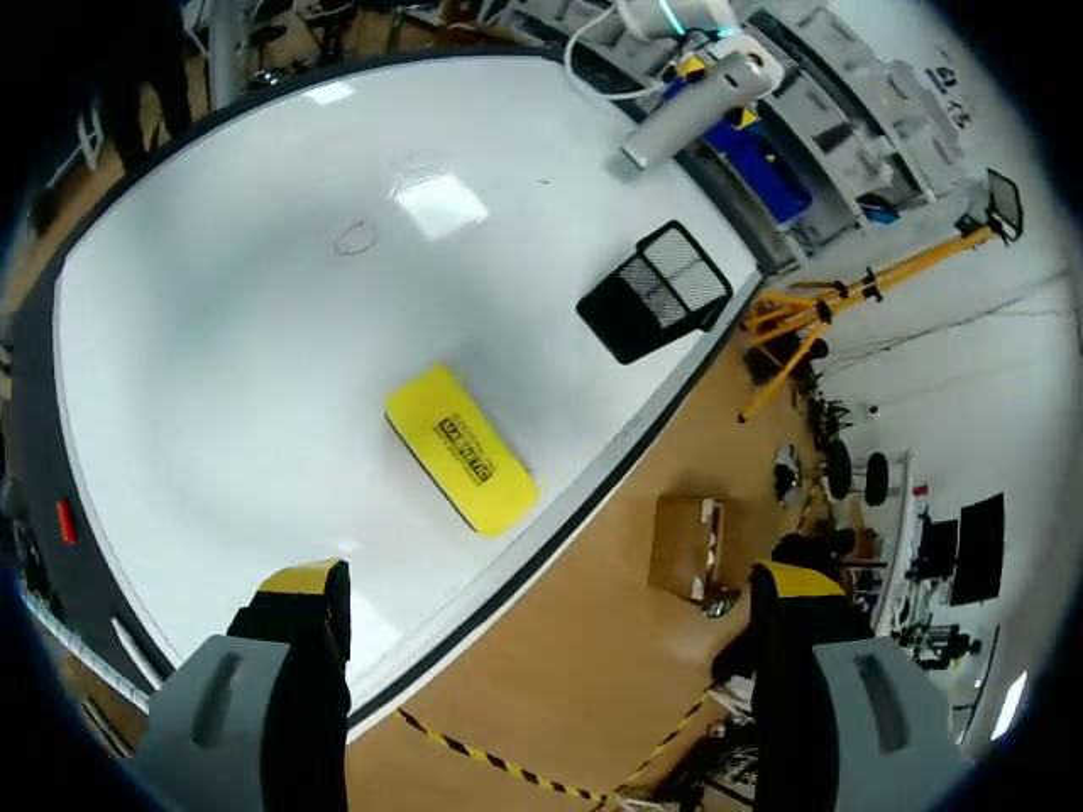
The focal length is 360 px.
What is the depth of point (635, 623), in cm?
113.3
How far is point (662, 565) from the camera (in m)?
1.144
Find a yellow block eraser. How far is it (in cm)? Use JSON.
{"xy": [434, 415], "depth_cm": 20.9}
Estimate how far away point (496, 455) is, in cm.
22.0
